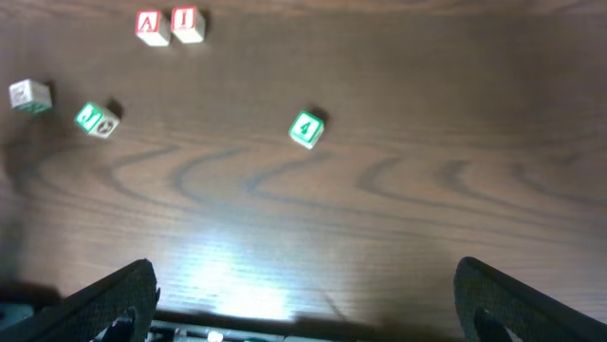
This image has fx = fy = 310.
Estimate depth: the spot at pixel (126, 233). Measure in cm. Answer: It's about 38.9 centimeters away.
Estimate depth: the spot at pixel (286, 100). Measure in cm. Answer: It's about 38.3 centimeters away.
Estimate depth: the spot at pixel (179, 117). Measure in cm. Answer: It's about 39.7 centimeters away.
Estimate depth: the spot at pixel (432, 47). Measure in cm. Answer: It's about 37.0 centimeters away.
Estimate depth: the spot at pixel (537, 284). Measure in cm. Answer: It's about 33.1 centimeters away.
